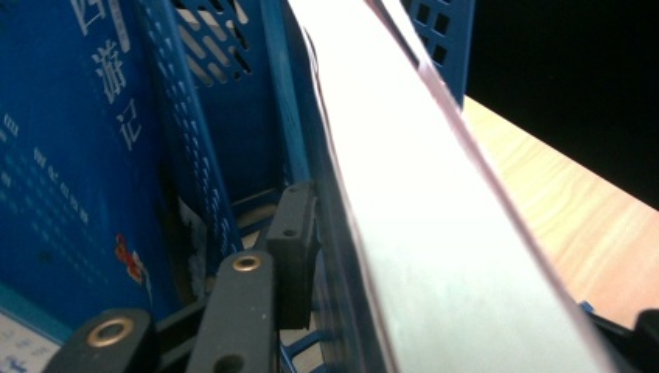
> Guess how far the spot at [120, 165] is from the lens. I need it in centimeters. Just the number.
16.8
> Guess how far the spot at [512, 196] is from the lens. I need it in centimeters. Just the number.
39.1
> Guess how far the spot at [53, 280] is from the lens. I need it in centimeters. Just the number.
8.9
